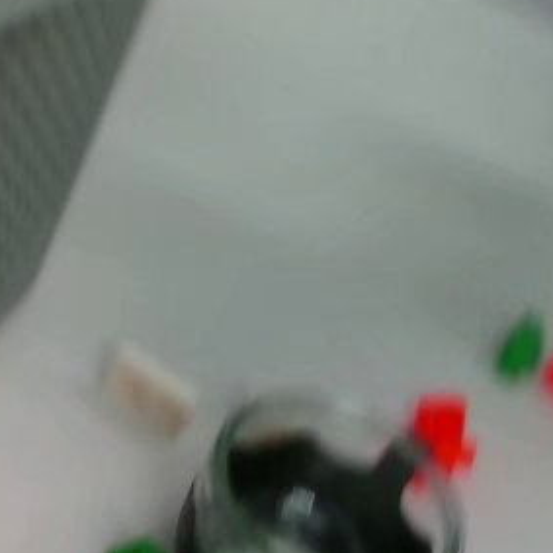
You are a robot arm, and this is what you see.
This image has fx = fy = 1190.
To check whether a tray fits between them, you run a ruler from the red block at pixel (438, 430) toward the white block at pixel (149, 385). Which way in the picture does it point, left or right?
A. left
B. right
A. left
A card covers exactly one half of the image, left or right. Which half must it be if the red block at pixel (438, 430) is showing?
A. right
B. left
B. left
